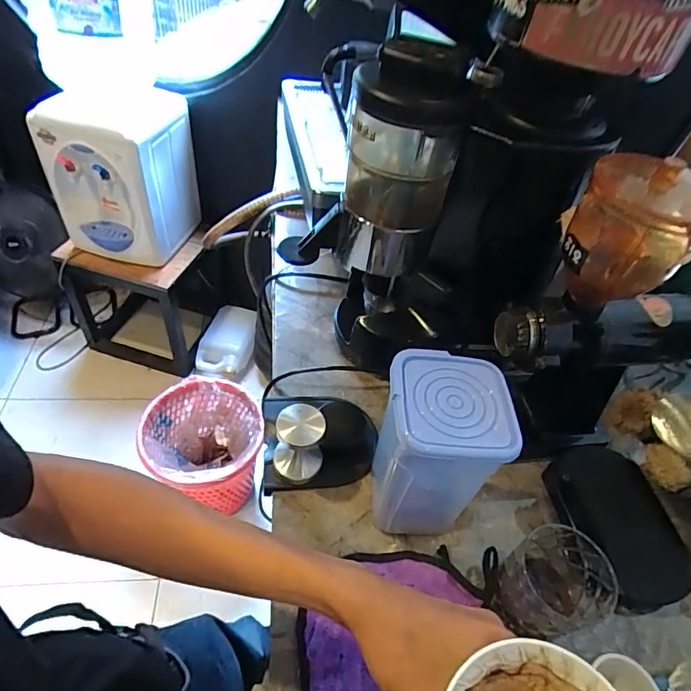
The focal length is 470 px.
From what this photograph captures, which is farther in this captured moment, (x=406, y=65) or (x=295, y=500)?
(x=295, y=500)

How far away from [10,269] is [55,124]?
0.922 m

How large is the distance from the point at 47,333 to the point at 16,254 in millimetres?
331

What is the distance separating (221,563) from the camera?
31.9 cm

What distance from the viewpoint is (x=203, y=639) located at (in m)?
0.566

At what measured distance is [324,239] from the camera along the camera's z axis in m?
0.579

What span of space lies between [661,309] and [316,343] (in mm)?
433

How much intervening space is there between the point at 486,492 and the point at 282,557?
1.087ft

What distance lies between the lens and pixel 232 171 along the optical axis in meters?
1.450

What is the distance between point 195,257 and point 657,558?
58.86 inches

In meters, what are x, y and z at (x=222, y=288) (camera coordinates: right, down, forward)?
(-0.465, -0.214, 1.770)

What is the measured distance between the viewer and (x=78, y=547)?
341 mm

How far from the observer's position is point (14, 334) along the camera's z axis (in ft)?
5.875

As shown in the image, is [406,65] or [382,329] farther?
[382,329]

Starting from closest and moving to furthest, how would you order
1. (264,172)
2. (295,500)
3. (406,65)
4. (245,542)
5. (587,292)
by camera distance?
(245,542), (406,65), (587,292), (295,500), (264,172)

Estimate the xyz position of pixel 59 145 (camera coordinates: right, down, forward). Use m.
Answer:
(-0.719, -0.502, 1.182)

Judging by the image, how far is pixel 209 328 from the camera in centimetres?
178.2

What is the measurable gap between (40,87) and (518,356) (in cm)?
148.7

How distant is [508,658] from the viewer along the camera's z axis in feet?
0.873

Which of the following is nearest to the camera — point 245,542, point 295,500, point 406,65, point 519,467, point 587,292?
point 245,542

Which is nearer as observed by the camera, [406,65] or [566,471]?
[406,65]

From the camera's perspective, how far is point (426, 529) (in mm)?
519

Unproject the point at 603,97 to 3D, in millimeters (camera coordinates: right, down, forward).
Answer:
(240, -231, 437)
